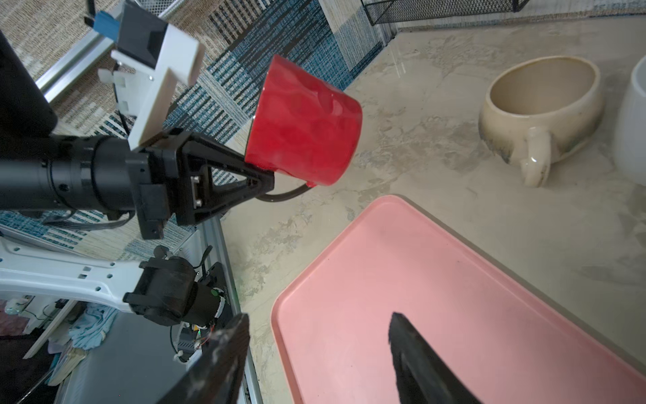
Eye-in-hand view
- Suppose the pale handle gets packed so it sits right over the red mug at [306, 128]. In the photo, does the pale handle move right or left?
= left
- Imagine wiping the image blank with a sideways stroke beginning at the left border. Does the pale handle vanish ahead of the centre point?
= no
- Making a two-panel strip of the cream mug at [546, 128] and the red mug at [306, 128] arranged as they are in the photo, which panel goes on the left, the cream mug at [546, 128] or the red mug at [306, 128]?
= the red mug
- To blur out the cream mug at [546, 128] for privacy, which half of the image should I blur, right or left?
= right
